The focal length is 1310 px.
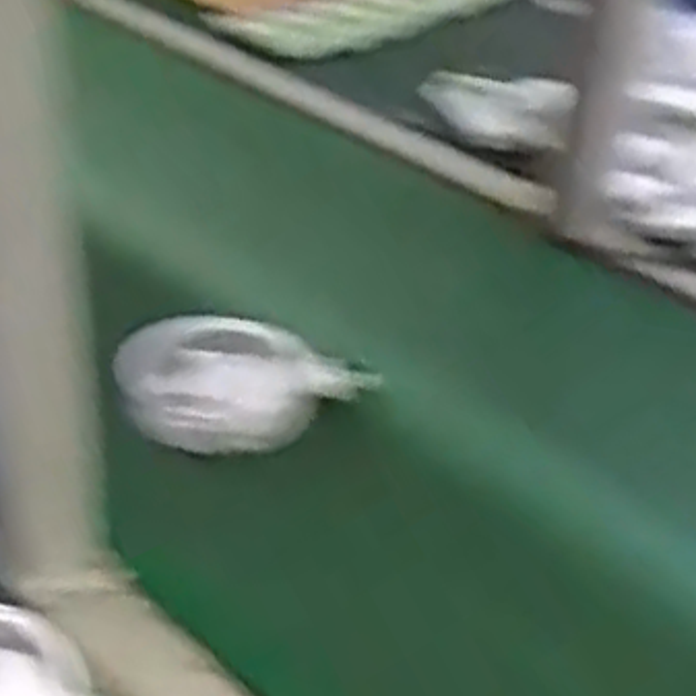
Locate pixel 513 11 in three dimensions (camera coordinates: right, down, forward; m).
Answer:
(0.151, -0.310, 1.235)

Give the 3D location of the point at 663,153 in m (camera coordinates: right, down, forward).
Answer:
(0.208, -0.129, 0.894)

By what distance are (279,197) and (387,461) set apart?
11.05 inches

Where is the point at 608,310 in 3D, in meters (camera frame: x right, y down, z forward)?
(0.163, -0.023, 0.842)

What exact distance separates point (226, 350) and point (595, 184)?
0.293m

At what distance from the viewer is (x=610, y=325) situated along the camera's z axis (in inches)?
32.69

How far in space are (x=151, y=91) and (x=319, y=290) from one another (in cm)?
19.6

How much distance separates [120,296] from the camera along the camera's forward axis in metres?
0.775

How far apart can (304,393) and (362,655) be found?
140 millimetres

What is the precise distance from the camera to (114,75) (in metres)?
0.925

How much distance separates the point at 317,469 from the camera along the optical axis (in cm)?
68.8

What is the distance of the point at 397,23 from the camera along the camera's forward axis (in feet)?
3.869

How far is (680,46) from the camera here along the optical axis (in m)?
0.976

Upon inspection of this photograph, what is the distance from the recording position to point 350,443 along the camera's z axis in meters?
0.689

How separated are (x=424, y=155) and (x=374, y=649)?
40.4cm

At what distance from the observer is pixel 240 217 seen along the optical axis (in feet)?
2.889

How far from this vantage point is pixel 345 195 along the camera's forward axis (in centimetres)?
91.3

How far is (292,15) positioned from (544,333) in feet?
1.567
